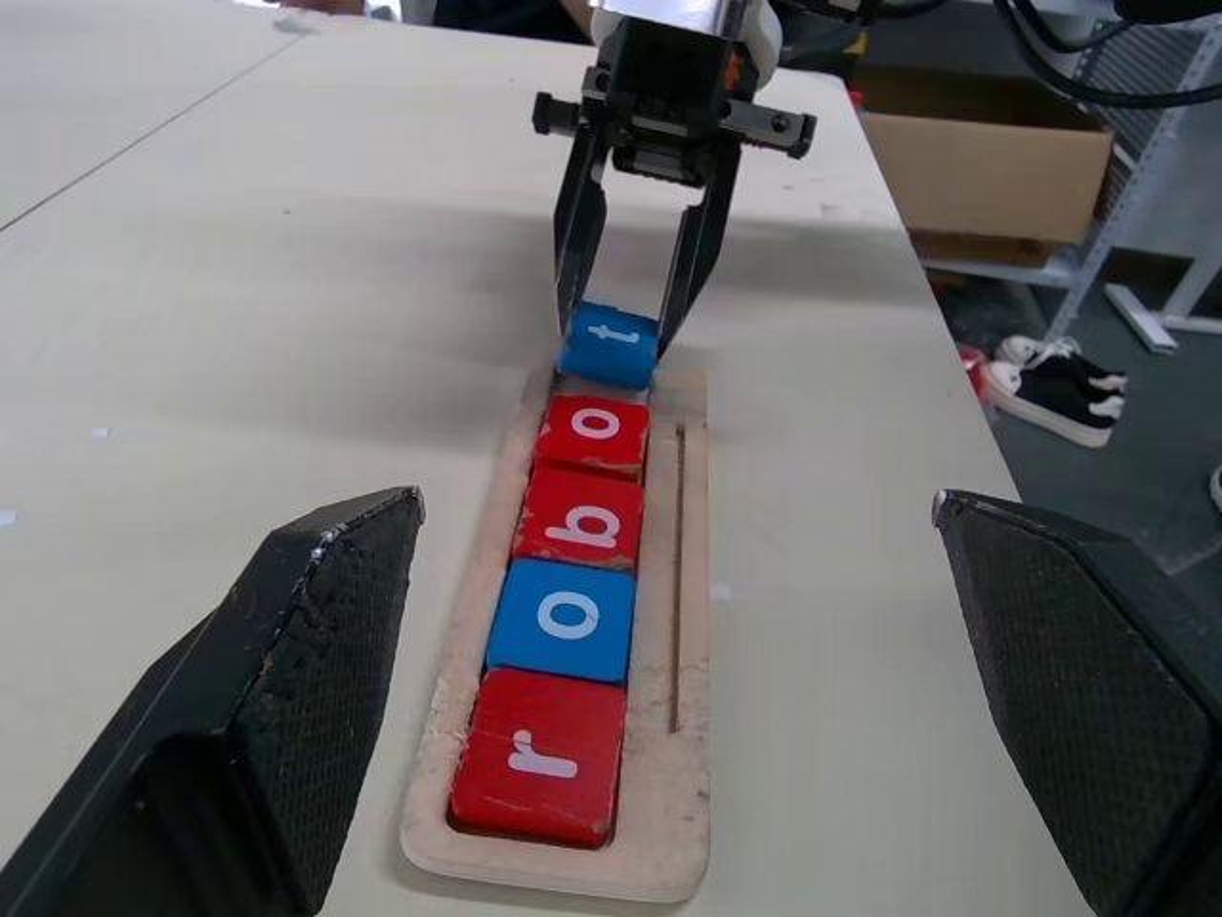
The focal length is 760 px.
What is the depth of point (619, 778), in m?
0.151
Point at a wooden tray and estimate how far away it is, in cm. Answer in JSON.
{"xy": [655, 858], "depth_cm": 14.3}
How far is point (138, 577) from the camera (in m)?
0.183
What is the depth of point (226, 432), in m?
0.223
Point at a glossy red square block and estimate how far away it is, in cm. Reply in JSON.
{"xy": [537, 774], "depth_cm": 14.7}
